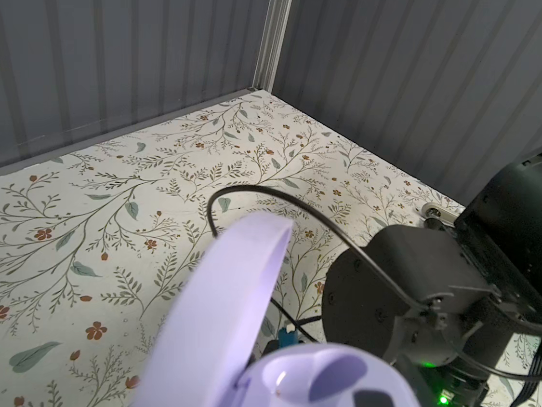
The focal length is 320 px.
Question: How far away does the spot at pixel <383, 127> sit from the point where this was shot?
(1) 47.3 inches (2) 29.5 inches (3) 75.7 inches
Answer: 2

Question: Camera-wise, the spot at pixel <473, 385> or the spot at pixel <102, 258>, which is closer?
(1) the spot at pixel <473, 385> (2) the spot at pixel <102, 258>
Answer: 1

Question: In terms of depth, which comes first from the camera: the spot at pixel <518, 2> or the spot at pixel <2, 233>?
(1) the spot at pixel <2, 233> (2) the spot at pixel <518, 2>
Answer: 1

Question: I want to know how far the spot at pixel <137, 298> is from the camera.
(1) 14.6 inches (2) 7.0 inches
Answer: 1

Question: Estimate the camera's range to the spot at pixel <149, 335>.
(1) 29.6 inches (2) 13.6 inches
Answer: 2

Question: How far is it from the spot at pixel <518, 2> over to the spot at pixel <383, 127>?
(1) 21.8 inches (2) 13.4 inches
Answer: 2

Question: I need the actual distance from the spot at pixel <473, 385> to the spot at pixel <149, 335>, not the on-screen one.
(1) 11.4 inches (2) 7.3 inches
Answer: 1

